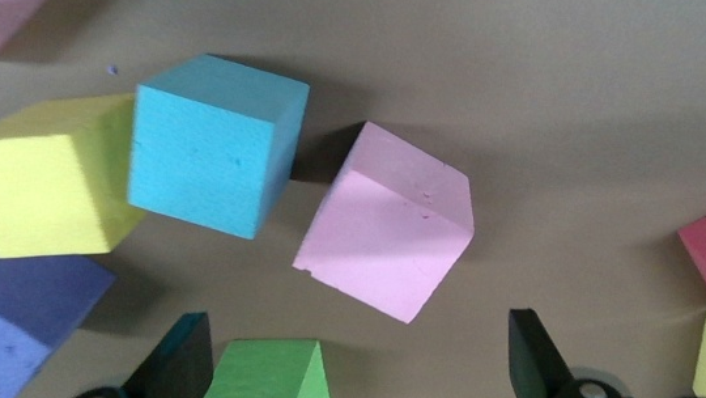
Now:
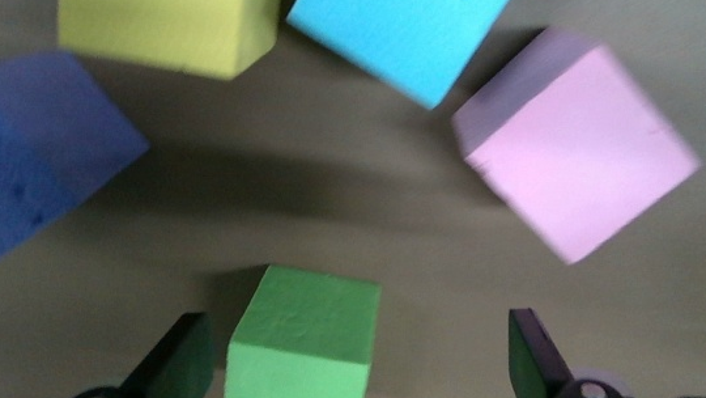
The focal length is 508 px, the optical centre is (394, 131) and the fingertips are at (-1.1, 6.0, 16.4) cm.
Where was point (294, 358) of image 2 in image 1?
out of view
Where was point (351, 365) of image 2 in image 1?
out of view
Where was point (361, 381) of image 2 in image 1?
out of view
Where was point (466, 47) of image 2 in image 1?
[255, 194]
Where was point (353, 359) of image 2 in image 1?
out of view
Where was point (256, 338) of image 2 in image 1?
out of view
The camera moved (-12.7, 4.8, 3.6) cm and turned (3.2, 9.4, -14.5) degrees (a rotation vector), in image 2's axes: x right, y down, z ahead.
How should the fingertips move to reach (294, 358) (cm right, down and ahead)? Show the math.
In image 1: out of view, so can't triangulate
Depth by eye ≈ 21.2 cm
Right of the camera = (x − centre x) × depth / focal length = (294 − 394) × 21.2 / 508 = -4.2 cm
Down from the camera = (y − centre y) × depth / focal length = (358 − 131) × 21.2 / 508 = 9.5 cm
From the fingertips = (right, down, depth) − fingertips = (-4.2, 9.5, 21.2) − (-1.1, 6.0, 16.4) = (-3.1, 3.5, 4.8) cm
Would closing now pinch that exact spot? no
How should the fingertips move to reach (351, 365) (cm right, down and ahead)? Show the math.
In image 1: out of view, so can't triangulate
Depth by eye ≈ 21.3 cm
Right of the camera = (x − centre x) × depth / focal length = (351 − 394) × 21.3 / 508 = -1.8 cm
Down from the camera = (y − centre y) × depth / focal length = (365 − 131) × 21.3 / 508 = 9.8 cm
From the fingertips = (right, down, depth) − fingertips = (-1.8, 9.8, 21.3) − (-1.1, 6.0, 16.4) = (-0.7, 3.8, 4.9) cm
Would closing now pinch that exact spot? no
